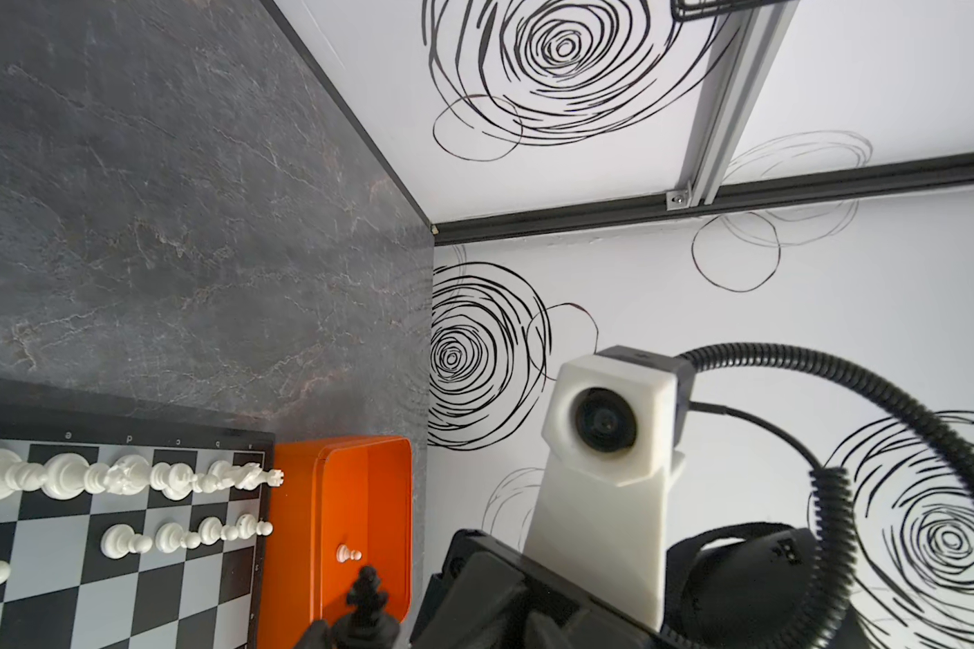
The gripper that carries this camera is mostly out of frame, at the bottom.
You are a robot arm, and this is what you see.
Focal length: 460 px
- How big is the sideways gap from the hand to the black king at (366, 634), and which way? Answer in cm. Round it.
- left: 1 cm
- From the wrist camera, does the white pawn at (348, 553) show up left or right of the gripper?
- left
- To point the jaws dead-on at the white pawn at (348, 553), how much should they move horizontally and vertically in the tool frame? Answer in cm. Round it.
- left: 9 cm; down: 29 cm
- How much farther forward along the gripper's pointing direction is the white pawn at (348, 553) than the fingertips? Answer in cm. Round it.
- about 29 cm
